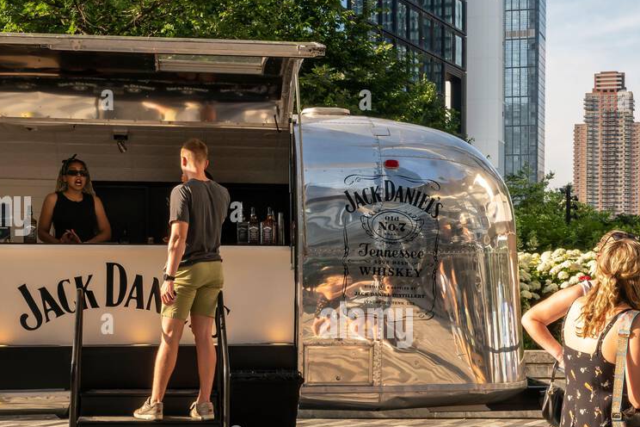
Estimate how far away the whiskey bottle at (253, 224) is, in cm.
1145.3
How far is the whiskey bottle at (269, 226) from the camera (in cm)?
1143.8
